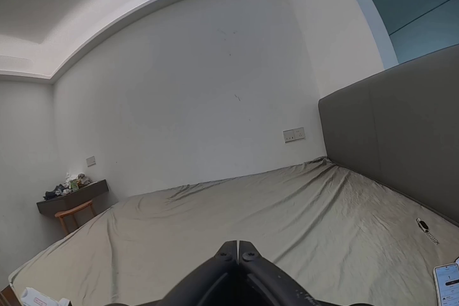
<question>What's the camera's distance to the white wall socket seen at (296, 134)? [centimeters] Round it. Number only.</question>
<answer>144</answer>
